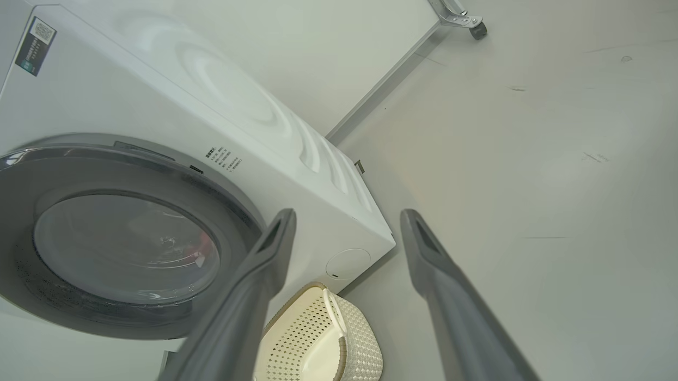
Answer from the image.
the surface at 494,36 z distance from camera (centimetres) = 78.0
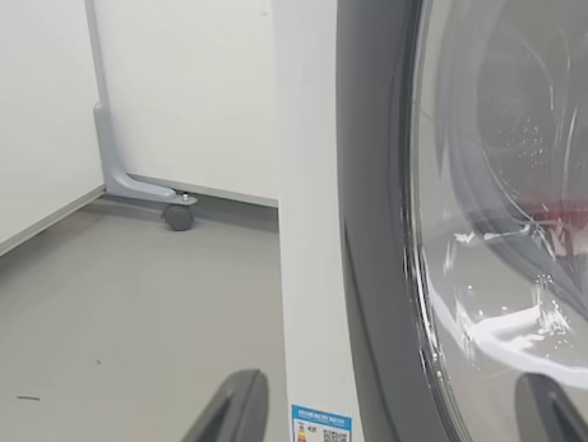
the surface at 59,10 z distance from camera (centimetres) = 111.2
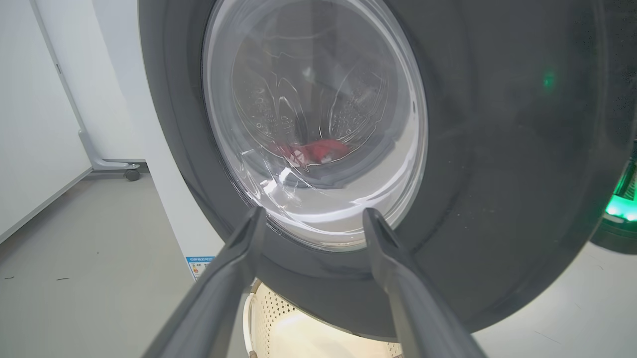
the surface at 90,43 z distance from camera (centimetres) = 75.1
